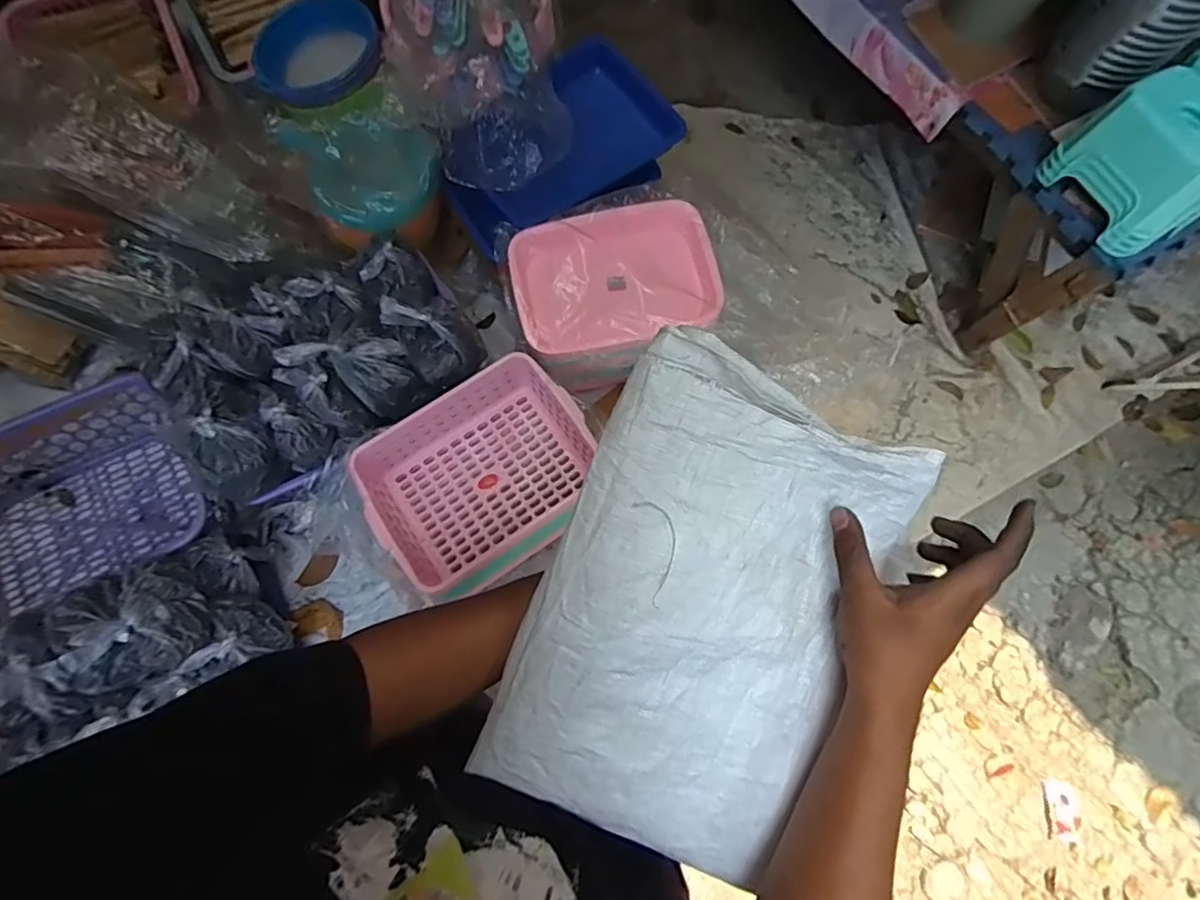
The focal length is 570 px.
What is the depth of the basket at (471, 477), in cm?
80.7
